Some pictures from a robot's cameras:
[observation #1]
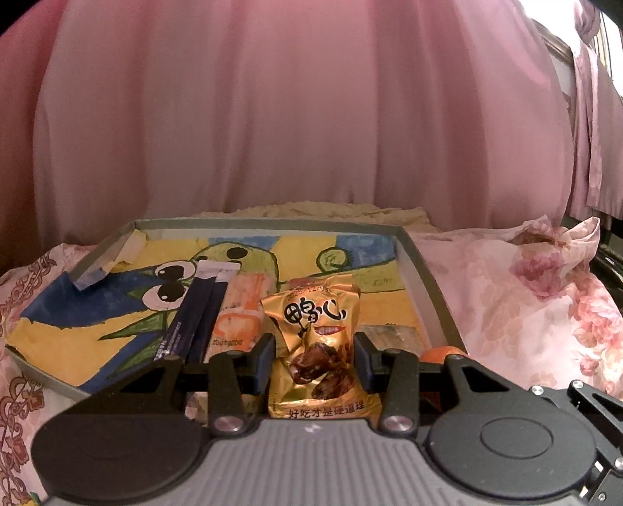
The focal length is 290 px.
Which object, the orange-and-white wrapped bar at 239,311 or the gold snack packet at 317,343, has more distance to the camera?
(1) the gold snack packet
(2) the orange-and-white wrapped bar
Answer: 2
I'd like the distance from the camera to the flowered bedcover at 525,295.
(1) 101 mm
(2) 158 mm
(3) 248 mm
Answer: 3
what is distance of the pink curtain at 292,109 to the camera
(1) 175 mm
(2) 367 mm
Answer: 2
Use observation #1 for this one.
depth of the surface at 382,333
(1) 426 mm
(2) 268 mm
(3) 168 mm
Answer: 3
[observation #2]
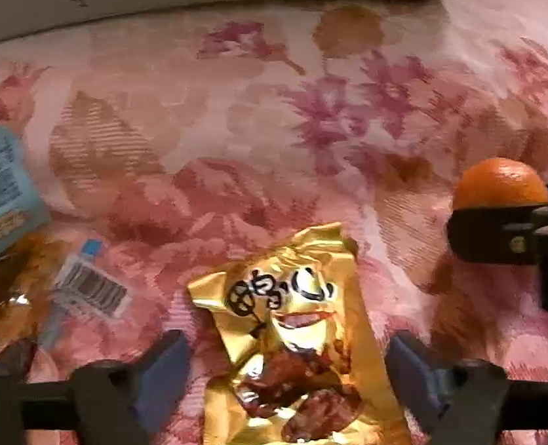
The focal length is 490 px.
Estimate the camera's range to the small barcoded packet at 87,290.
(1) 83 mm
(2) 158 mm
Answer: 2
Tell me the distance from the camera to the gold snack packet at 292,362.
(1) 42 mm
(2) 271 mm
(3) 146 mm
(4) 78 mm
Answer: 3
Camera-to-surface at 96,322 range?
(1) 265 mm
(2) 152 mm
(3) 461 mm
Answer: 2
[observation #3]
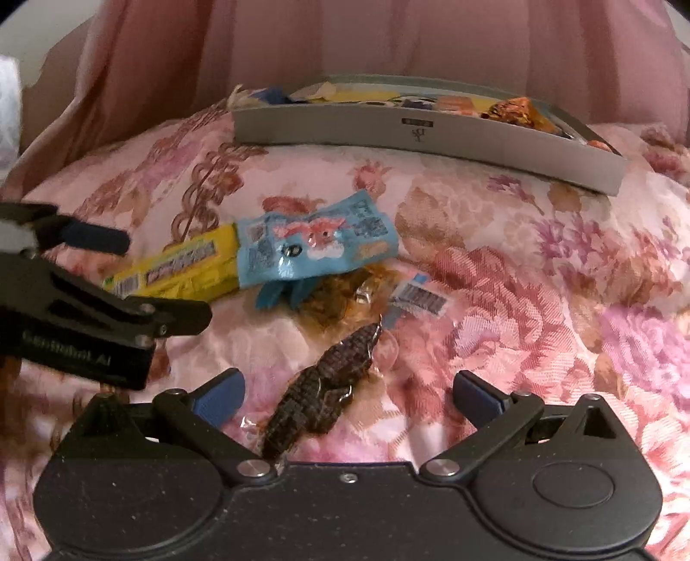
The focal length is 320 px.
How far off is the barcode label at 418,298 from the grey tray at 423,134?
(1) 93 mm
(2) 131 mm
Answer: 2
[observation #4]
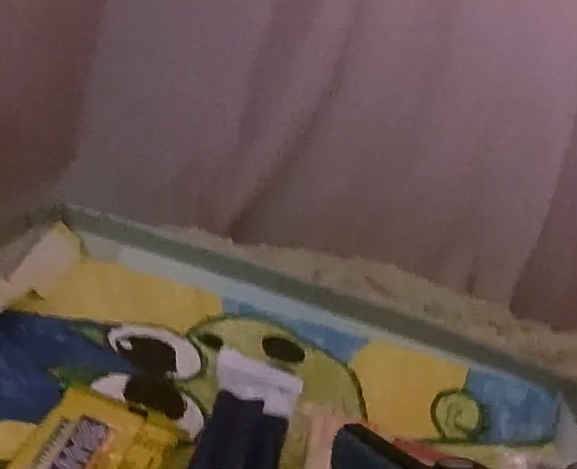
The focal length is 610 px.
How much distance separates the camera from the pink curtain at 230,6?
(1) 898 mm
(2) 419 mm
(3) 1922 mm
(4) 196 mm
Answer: 2
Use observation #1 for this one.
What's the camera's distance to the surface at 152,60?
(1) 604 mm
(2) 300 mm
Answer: 2
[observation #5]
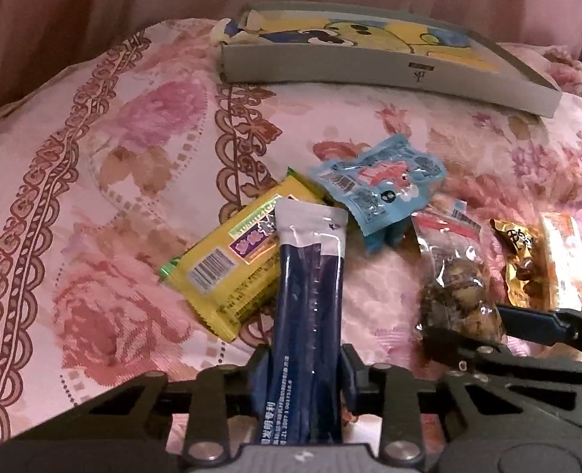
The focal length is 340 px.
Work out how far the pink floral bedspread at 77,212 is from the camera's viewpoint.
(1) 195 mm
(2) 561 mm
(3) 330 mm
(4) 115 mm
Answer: 1
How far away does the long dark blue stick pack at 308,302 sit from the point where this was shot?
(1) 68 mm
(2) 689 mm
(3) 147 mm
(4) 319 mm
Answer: 3
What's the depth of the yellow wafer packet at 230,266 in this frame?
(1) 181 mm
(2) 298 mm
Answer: 1
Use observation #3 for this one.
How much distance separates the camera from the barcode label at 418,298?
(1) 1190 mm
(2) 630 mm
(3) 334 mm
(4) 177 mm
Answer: 4
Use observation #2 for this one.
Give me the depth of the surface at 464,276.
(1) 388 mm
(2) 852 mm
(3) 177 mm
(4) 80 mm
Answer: 3
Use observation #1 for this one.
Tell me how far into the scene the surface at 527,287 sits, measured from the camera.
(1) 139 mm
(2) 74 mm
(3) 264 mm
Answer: 3
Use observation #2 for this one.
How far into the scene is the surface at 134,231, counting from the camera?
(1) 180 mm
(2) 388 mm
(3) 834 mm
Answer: 1
